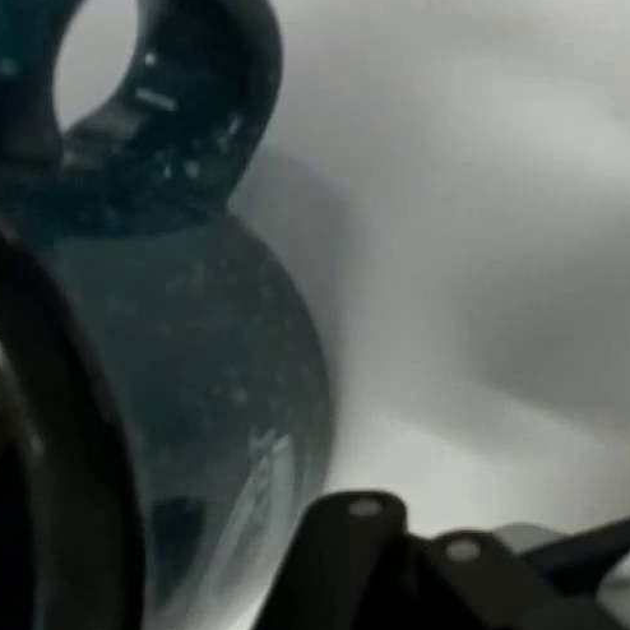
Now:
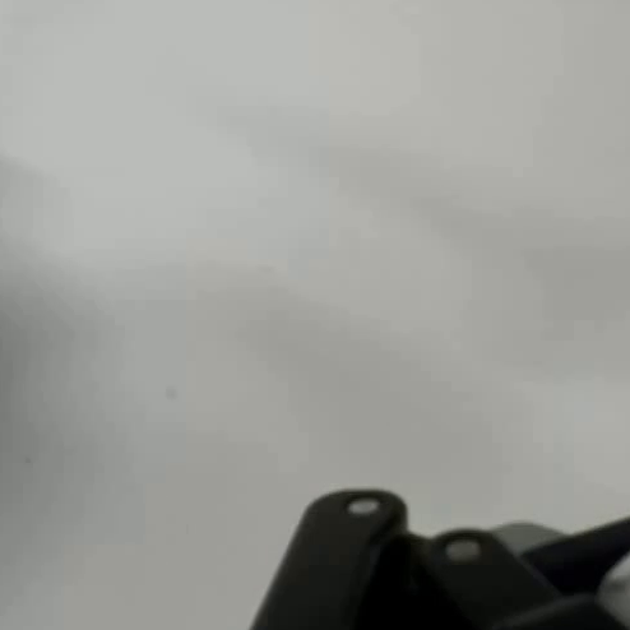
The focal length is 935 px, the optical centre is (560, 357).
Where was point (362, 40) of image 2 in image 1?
out of view
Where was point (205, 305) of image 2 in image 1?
out of view
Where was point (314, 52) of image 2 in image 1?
out of view
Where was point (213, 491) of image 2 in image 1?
out of view
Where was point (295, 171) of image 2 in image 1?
out of view
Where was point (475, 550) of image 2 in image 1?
on the gripper
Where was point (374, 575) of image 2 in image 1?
on the gripper
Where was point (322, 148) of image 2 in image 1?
out of view
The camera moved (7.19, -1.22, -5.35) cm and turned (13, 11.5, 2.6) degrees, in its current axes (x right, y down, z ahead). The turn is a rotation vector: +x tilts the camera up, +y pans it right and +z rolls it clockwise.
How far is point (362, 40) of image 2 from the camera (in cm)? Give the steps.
Match in image 1: out of view, so can't triangulate
Estimated depth: about 24.8 cm
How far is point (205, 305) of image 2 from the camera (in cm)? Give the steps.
Match in image 1: out of view, so can't triangulate
Estimated depth: about 23.5 cm
